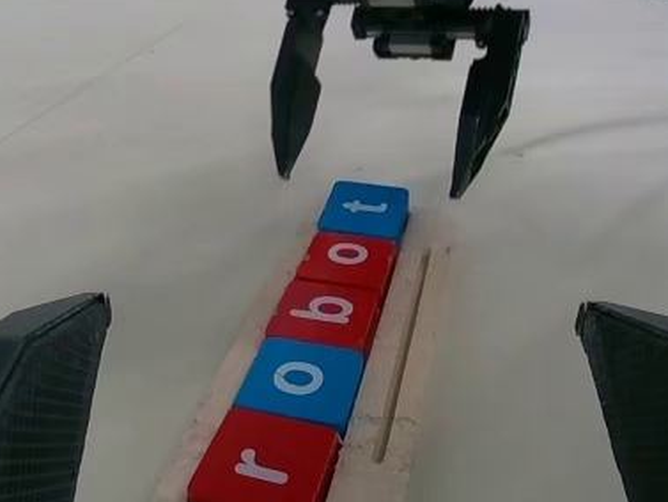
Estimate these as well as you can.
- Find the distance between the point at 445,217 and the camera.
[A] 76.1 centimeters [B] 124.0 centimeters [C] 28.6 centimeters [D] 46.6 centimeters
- C
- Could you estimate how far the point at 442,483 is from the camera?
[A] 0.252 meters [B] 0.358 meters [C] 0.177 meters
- C
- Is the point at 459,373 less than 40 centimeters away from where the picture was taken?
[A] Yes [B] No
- A
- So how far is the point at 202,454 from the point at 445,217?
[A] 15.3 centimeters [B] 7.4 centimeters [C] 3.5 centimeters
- A
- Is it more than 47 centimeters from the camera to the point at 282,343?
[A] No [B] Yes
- A
